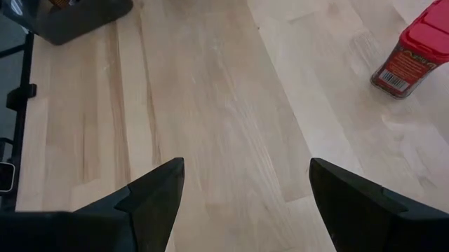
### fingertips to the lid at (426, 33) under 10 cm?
no

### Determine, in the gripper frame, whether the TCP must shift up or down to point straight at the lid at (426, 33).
up

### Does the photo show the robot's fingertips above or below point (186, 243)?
above

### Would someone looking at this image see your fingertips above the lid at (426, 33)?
no

